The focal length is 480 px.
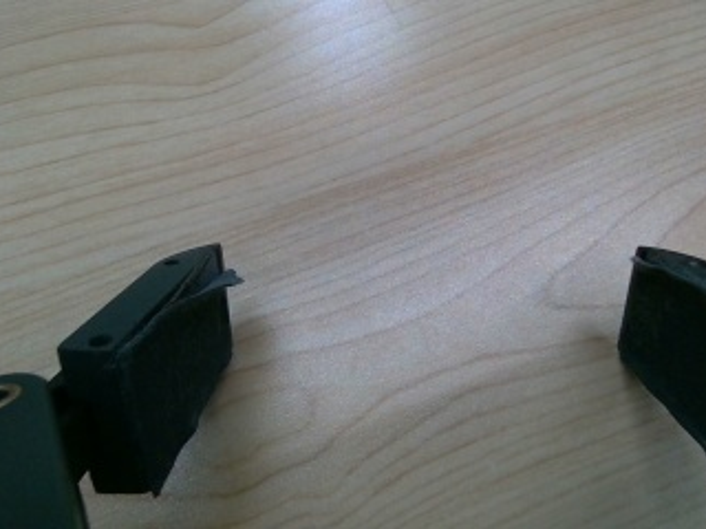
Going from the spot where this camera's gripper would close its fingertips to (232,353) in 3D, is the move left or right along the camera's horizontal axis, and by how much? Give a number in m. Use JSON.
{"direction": "left", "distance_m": 0.041}

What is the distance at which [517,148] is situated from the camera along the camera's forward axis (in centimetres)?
12.5

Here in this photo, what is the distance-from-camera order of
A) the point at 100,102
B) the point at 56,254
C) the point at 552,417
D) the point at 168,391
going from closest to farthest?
1. the point at 168,391
2. the point at 552,417
3. the point at 56,254
4. the point at 100,102

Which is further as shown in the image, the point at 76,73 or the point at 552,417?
the point at 76,73

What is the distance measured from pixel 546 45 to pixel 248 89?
9.0 cm

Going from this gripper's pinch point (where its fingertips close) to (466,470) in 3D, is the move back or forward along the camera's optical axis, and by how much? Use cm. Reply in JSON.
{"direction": "back", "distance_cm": 2.1}

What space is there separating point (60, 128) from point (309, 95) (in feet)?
0.231

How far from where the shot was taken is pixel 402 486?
3.62 inches

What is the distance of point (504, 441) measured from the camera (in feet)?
0.308

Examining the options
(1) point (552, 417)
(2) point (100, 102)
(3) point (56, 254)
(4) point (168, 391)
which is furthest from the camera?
(2) point (100, 102)

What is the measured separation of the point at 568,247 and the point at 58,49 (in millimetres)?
162

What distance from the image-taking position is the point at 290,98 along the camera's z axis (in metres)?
0.138

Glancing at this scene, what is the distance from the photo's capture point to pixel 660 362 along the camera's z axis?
7.9 centimetres

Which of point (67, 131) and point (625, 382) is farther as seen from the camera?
point (67, 131)

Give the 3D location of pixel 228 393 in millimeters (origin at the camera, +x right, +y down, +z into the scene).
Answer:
(-26, 27, 102)

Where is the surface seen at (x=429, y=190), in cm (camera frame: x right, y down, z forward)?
(1.9, -1.9, 12.1)

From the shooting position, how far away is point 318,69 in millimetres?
142

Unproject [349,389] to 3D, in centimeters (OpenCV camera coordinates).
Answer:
(-0.1, 2.6, 10.1)

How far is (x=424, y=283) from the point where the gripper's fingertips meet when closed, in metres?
0.005

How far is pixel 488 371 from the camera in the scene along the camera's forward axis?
10.0cm

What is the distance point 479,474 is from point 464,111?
0.306ft

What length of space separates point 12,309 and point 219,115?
0.070 metres

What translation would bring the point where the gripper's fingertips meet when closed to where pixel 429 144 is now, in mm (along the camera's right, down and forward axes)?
(5, -40, 15)

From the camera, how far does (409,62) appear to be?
14.2cm

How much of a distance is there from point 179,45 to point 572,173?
0.122m

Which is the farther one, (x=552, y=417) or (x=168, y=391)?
(x=552, y=417)

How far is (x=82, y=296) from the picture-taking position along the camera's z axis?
114 millimetres
